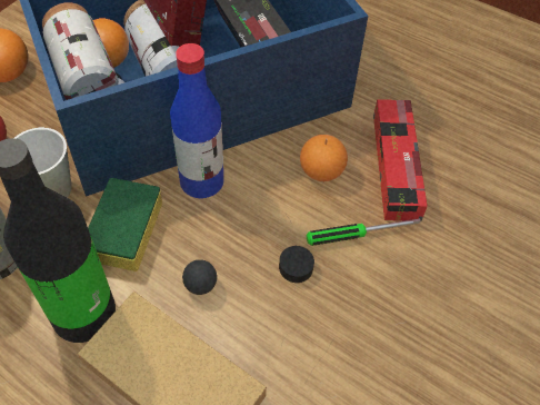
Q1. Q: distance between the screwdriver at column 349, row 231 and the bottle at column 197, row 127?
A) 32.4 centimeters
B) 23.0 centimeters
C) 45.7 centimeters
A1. B

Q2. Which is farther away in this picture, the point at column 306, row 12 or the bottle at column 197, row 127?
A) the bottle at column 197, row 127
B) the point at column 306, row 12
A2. B

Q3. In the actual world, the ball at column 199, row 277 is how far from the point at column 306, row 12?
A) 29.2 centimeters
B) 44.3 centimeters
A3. B

